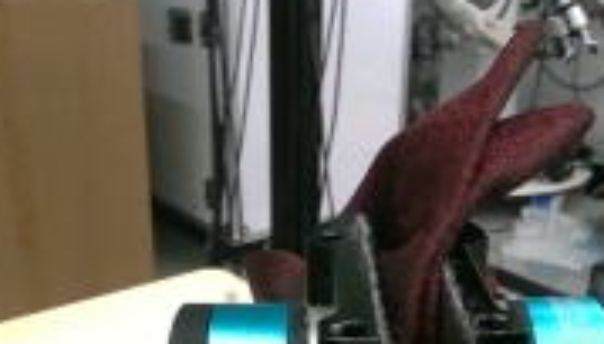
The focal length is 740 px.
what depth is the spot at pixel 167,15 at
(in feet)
About 8.0 ft
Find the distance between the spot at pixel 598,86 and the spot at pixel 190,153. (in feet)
About 6.2 ft
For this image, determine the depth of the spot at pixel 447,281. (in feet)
About 0.3 ft
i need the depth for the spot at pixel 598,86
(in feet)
About 10.7 ft
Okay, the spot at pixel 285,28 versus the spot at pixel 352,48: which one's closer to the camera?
The spot at pixel 285,28
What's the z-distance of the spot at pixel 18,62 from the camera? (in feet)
About 6.2 ft
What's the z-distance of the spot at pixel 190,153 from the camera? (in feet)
About 8.1 ft
